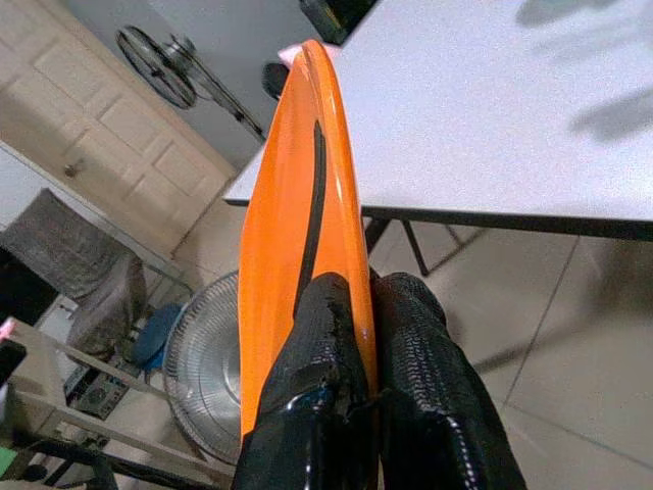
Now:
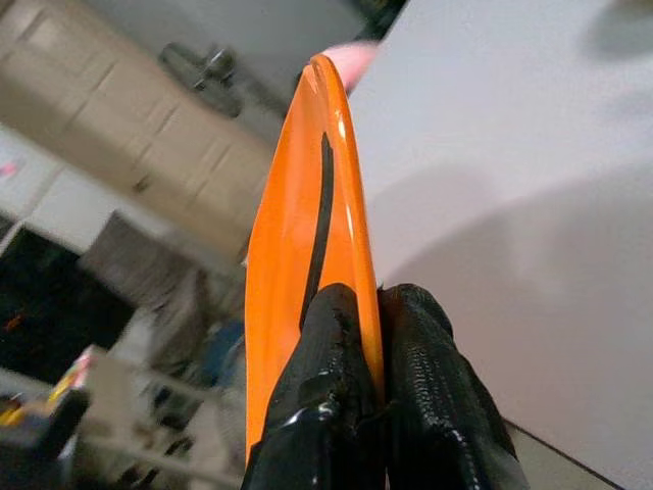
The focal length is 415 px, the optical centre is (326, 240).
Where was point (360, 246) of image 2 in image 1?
moved
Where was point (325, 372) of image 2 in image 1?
on the gripper
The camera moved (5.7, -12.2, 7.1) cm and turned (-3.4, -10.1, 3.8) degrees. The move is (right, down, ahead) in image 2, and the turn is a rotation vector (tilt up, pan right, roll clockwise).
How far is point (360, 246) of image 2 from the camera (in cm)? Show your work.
Match in image 1: it moved, so can't triangulate
Estimated depth ≈ 7.9 cm
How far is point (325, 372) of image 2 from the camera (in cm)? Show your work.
Match in image 1: it moves with the camera, so can't triangulate
Estimated depth ≈ 6.5 cm
